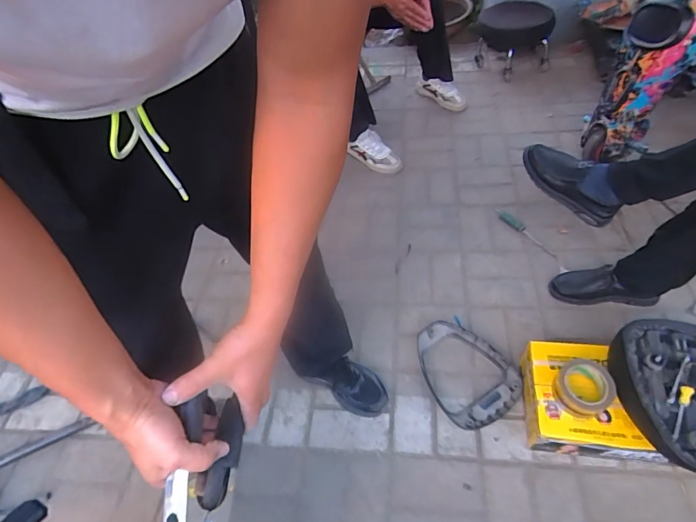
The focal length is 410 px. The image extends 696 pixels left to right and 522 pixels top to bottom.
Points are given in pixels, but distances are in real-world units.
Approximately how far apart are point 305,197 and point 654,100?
1.253m

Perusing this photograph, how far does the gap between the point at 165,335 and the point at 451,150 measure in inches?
48.11

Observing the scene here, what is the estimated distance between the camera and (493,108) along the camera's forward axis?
1.630m

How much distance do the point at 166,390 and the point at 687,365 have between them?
2.888ft

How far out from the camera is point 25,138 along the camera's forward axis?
1.363 feet

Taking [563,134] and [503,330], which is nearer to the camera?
[503,330]

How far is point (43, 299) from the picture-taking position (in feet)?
1.085

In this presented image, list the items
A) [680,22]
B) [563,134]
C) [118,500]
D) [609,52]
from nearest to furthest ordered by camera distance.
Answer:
1. [118,500]
2. [680,22]
3. [563,134]
4. [609,52]

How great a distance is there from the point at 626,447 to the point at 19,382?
1428mm

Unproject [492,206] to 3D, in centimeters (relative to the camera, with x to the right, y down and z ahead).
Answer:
(47.0, -17.6, 129.6)

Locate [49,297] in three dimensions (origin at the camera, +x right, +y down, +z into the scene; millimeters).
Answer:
(-233, 28, 334)

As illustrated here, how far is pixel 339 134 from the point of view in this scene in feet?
1.169

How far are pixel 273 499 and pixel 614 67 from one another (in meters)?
1.487

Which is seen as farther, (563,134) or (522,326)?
(563,134)

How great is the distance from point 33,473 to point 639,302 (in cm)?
152.3

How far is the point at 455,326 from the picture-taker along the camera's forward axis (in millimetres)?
1031

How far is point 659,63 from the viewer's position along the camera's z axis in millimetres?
1065

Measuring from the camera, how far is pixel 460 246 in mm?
1222

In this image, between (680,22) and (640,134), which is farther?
(640,134)

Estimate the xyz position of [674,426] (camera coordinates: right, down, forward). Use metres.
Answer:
(0.561, 0.284, 0.672)

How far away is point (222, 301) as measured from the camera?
1.208 m

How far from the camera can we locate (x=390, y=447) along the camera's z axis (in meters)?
0.906

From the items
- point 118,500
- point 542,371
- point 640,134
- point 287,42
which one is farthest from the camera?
point 640,134
